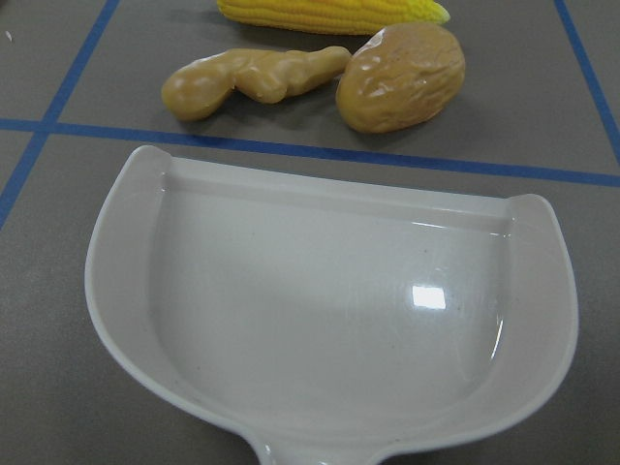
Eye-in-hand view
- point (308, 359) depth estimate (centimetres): 22.6
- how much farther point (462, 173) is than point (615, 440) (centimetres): 8.4
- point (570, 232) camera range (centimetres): 27.8
